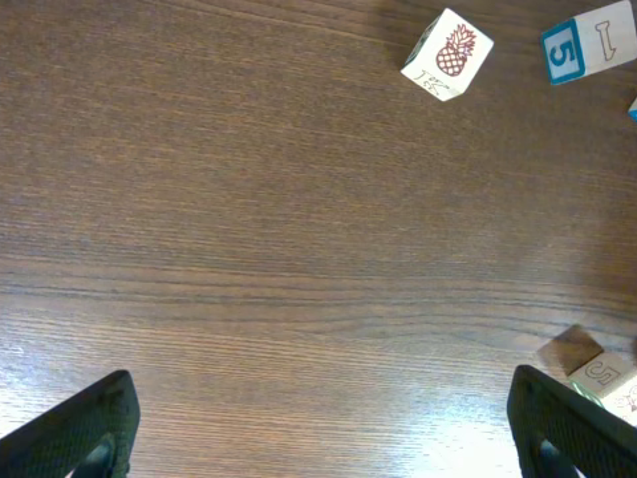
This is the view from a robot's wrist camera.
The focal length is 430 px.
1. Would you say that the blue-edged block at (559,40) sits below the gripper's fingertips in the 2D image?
no
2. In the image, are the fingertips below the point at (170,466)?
no
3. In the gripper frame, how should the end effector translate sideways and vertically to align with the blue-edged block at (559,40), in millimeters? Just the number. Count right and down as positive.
127, -68
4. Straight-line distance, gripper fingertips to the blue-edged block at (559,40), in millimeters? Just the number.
234
